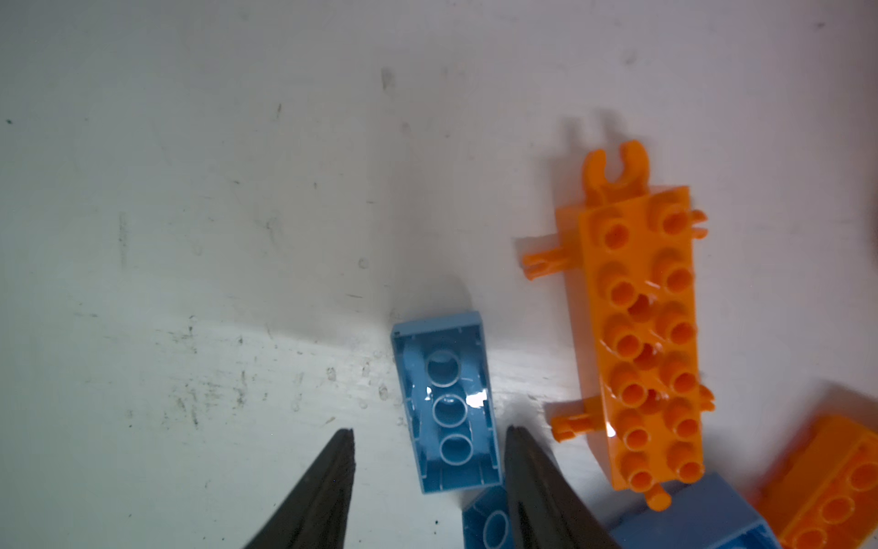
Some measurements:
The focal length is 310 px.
<question>Would a block dropped immediately to the image-left of the light blue brick at pixel 446,401 crowd the space between the light blue brick at pixel 446,401 and the long orange strip at pixel 641,342?</question>
<answer>no</answer>
<question>Which side of the gripper, left or right, faces toward the long orange strip at pixel 641,342 in the camera image?</question>
<answer>right</answer>
